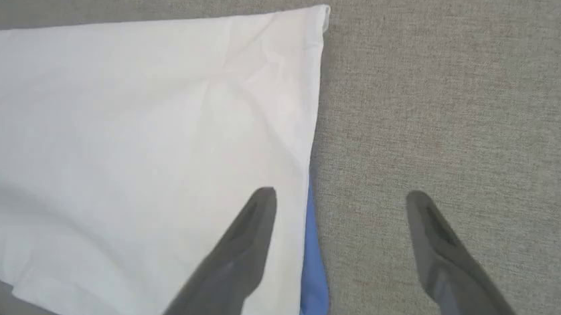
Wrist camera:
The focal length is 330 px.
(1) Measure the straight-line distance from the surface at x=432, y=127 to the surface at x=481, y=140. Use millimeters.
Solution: 26
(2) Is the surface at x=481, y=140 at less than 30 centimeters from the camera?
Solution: Yes
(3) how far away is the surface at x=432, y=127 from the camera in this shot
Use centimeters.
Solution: 16.7
